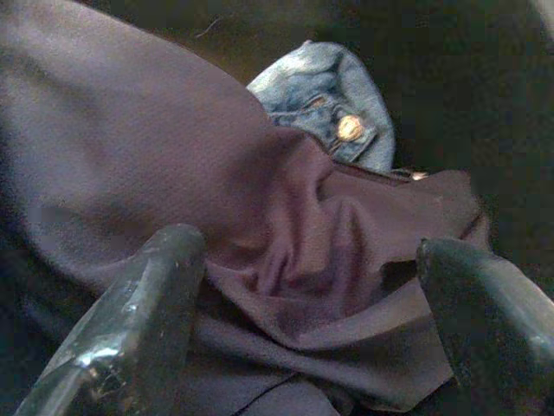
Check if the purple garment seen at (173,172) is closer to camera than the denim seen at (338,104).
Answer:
yes
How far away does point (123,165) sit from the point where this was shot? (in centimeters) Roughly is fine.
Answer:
11
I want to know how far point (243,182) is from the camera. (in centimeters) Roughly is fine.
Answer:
13
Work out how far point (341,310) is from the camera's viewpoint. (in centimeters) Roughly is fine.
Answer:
14
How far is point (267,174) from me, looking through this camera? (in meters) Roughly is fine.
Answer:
0.15
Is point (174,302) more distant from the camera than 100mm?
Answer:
no
